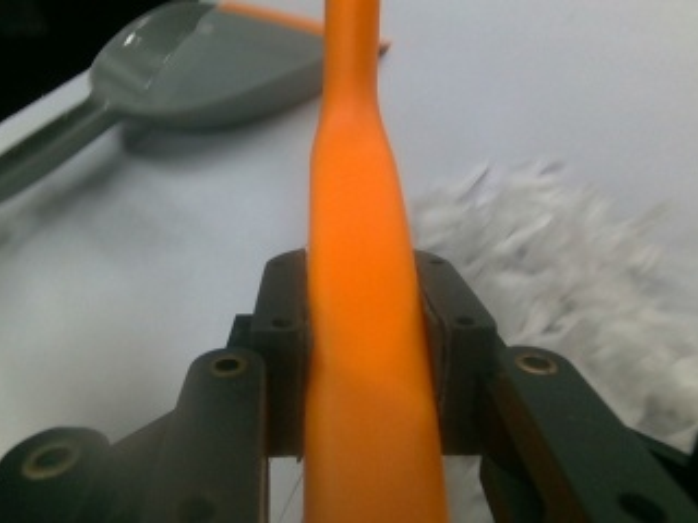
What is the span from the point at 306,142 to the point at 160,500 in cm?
23.0

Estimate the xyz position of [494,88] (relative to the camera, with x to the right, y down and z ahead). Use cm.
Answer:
(7.4, -8.9, 24.9)

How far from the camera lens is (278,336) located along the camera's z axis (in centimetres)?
7.6

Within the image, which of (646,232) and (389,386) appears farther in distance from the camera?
(646,232)

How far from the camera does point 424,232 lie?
0.667 feet

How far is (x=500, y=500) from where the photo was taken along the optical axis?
68mm

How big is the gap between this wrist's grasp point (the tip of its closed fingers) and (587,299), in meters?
0.100

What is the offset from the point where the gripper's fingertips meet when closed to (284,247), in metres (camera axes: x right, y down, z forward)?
(-0.030, -0.013, 0.104)

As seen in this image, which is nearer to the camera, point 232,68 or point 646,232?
point 646,232

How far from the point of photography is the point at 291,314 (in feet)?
0.264

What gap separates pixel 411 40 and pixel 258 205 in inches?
5.80

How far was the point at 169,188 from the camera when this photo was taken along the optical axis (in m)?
0.261

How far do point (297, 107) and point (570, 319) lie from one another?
0.621ft

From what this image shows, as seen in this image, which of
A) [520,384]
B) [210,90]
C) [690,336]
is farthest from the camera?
[210,90]

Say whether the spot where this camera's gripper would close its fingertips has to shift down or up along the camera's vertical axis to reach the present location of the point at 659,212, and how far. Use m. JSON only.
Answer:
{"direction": "up", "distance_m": 0.025}

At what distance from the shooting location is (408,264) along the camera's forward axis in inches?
3.65

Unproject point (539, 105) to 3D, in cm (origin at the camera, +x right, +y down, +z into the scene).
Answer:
(9.1, -7.5, 23.3)

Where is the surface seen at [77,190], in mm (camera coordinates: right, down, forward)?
(-168, -44, 281)

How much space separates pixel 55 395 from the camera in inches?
7.71

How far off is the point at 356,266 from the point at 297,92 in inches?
8.17

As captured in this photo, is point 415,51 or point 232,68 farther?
point 232,68

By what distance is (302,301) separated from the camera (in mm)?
87

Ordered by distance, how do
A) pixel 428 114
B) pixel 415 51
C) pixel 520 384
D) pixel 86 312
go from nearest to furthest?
pixel 520 384, pixel 86 312, pixel 428 114, pixel 415 51

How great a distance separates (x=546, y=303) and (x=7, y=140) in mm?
382

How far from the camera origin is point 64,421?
0.187 meters

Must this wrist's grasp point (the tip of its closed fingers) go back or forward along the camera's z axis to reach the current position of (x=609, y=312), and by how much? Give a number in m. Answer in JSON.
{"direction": "forward", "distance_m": 0.053}

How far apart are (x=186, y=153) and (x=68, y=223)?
7.9 cm
